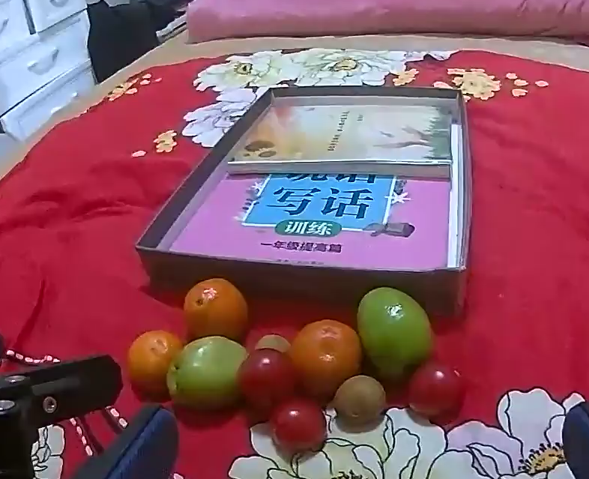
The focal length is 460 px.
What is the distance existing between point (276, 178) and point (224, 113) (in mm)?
183

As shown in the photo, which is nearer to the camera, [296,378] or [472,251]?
[296,378]

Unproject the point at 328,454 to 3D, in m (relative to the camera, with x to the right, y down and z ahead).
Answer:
(0.015, 0.109, 0.216)

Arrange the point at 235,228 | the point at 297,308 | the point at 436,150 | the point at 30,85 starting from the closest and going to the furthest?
the point at 297,308
the point at 235,228
the point at 436,150
the point at 30,85

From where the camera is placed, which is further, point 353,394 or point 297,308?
point 297,308

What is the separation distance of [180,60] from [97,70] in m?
0.971

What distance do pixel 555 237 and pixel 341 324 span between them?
0.177 metres

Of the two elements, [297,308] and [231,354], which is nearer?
[231,354]

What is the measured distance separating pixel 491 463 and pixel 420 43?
0.714 m

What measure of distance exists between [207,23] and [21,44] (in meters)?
0.851

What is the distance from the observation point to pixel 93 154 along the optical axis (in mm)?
525

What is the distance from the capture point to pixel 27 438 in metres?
0.091

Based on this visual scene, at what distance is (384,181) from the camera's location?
38.6cm

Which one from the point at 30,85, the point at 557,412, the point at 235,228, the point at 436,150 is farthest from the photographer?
the point at 30,85

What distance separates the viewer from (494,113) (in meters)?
0.452

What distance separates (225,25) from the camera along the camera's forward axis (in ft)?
2.970

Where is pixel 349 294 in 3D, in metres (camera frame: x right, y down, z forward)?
(0.033, 0.034, 0.278)

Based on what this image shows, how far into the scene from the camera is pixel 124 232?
1.324ft

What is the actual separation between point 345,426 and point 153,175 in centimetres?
33.4

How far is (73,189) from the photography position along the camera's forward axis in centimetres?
47.6

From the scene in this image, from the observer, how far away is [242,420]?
242mm

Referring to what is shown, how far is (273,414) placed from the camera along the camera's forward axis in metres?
0.226

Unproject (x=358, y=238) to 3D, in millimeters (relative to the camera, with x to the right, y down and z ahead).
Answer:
(46, -1, 333)
